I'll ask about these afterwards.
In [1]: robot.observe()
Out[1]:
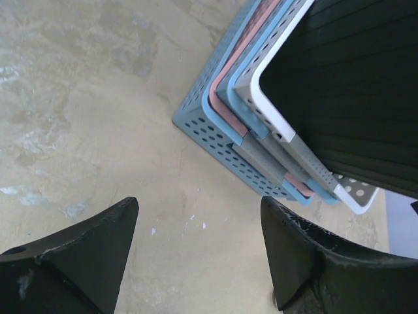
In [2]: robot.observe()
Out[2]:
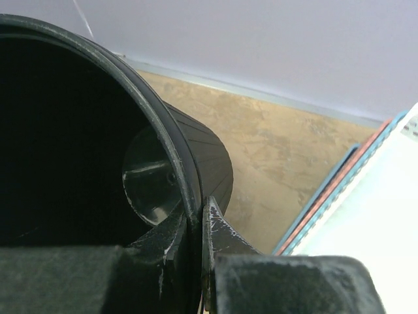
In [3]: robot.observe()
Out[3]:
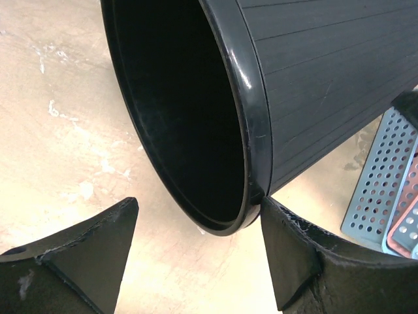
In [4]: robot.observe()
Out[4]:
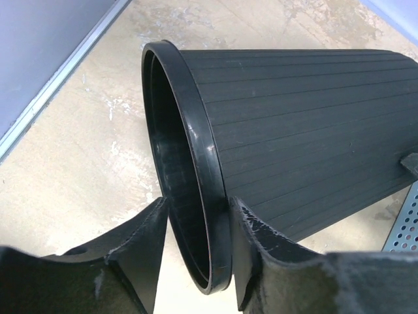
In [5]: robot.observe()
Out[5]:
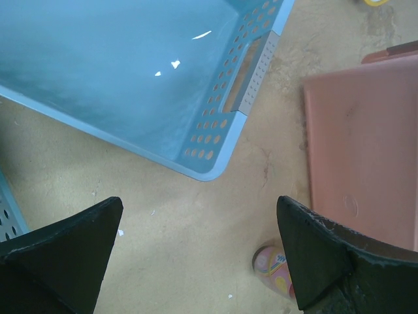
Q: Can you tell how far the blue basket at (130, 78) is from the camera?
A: Approximately 25 centimeters.
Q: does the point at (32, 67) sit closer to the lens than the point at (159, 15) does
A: Yes.
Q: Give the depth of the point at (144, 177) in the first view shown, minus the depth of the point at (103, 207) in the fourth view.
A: -6 centimeters.
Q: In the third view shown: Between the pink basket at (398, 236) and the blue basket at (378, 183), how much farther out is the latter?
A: Approximately 6 centimeters.
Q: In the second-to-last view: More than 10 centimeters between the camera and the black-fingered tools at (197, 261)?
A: Yes.
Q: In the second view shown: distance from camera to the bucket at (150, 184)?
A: Approximately 24 centimeters.
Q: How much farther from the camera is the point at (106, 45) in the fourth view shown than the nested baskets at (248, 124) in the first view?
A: 13 centimeters.
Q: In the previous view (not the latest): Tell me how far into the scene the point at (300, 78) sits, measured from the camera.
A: Approximately 18 centimeters.
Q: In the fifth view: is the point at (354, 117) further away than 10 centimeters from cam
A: Yes.
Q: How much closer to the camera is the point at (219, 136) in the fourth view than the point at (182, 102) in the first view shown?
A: 19 centimeters.
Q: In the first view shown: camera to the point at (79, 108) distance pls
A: Approximately 26 centimeters.
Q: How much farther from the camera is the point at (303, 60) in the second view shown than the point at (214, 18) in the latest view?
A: 20 centimeters.
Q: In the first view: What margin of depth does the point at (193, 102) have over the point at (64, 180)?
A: Approximately 4 centimeters.
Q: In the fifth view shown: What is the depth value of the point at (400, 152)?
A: Approximately 24 centimeters.
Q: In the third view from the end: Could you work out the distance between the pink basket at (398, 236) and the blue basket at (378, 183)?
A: Approximately 9 centimeters.
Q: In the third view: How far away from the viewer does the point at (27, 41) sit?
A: Approximately 28 centimeters.
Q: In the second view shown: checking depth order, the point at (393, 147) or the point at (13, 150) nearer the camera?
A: The point at (13, 150).
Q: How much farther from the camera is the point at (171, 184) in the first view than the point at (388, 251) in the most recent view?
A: 24 centimeters.
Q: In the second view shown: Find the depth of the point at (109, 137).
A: Approximately 23 centimeters.
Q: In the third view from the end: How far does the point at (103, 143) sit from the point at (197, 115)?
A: Approximately 12 centimeters.
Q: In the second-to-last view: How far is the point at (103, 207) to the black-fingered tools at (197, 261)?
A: Approximately 18 centimeters.
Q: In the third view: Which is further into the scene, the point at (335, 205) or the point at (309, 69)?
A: The point at (335, 205).
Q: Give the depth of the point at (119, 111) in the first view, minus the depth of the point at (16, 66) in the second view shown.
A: 14 centimeters.
